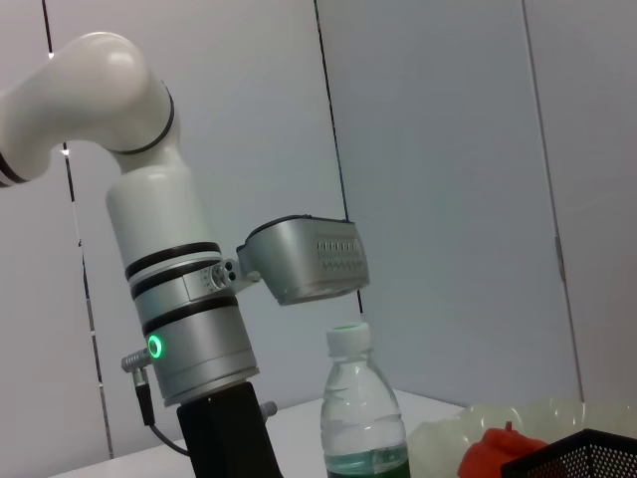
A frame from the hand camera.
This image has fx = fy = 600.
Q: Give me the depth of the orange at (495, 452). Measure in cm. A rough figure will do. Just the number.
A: 48
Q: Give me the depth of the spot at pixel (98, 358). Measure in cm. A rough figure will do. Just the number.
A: 83
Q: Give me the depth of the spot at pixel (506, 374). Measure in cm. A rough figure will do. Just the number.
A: 73
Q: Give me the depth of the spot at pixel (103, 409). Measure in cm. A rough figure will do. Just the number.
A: 83
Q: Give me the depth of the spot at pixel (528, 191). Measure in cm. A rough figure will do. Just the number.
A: 66
